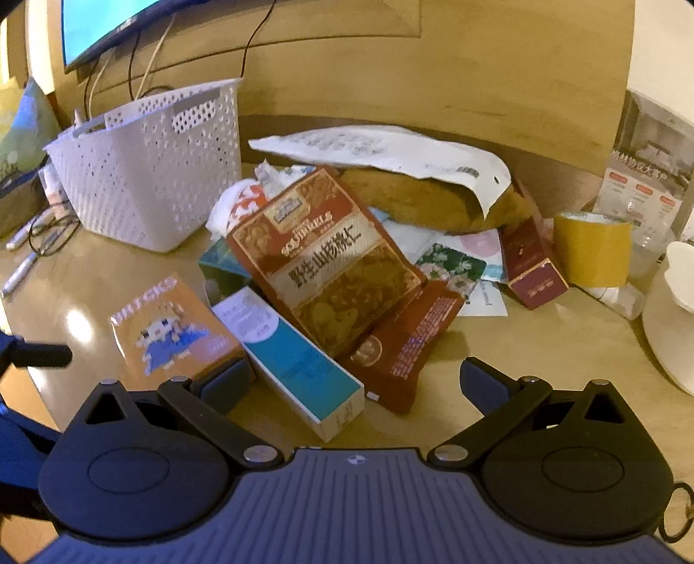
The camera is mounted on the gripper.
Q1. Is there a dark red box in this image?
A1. yep

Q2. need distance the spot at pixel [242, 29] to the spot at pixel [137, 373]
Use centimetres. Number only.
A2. 47.7

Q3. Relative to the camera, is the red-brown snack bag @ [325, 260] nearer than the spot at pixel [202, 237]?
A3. yep

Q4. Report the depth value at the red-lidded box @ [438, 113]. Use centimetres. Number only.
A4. red-lidded box not found

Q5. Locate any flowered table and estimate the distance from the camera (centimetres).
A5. no flowered table in this image

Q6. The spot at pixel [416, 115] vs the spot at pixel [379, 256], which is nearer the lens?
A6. spot at pixel [379, 256]

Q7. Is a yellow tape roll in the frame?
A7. yep

